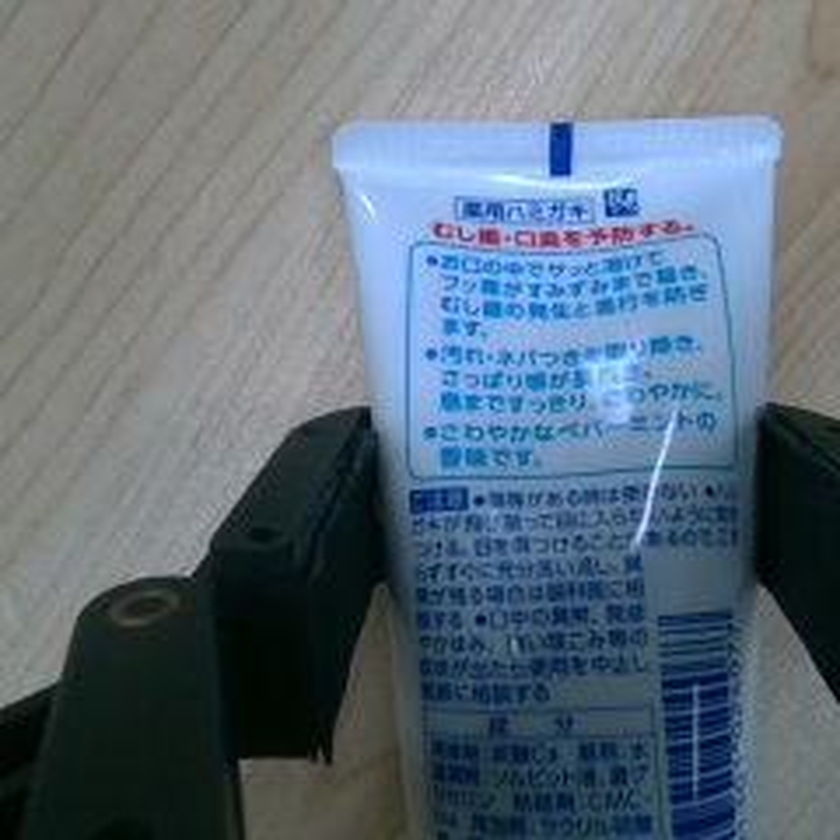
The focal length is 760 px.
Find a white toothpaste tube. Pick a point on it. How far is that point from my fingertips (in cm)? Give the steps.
Where the fingertips would meet: at (555, 470), depth ≈ 11.4 cm
White toothpaste tube: at (554, 404), depth ≈ 9.5 cm
Ahead = object depth - fingertip depth = 9.5 - 11.4 = -1.9 cm
Right of the fingertips ≈ -0.2 cm
Down from the fingertips ≈ -0.9 cm
Straight-line distance = sqrt(ahead^2 + right^2 + down^2) = sqrt((-1.9)^2 + (-0.2)^2 + (-0.9)^2) = 2.1 cm
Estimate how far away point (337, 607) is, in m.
0.074
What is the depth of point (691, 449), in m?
0.092
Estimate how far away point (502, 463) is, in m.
0.092
